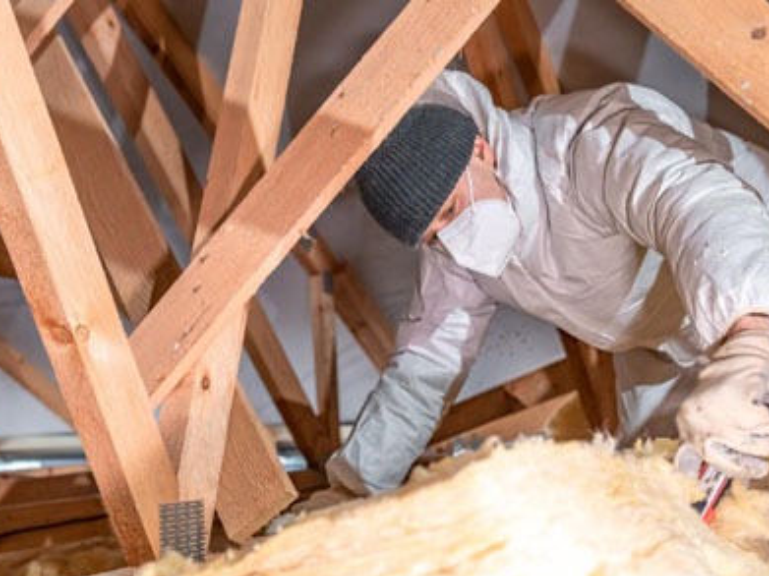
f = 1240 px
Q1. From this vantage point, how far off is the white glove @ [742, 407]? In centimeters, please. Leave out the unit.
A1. 166.6

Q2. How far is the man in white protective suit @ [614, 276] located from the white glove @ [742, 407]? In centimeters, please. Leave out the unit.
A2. 77.1

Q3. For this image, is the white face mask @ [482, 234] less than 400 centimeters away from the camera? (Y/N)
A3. Y.

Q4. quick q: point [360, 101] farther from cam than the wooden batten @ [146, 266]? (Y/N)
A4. N.

